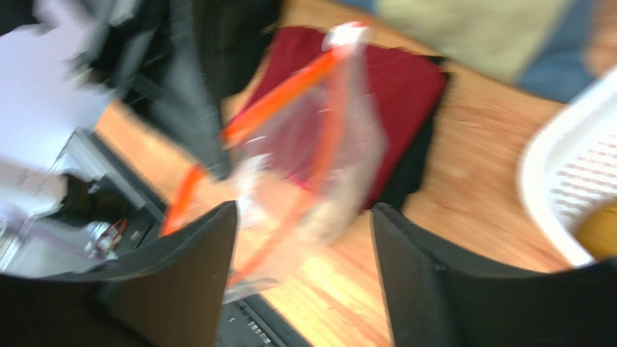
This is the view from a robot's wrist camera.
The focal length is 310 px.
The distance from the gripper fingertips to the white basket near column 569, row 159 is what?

34.8 cm.

